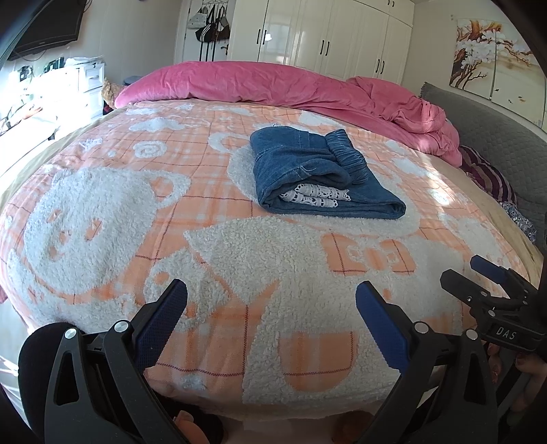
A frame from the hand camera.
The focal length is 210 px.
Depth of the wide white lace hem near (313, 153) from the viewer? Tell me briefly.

This photo doesn't show any wide white lace hem.

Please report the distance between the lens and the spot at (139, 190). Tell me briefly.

The distance between the lens and the spot at (139, 190) is 20.0 centimetres.

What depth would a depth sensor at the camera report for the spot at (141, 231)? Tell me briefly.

The spot at (141, 231) has a depth from the camera of 16.2 centimetres.

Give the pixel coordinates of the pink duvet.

(274, 85)

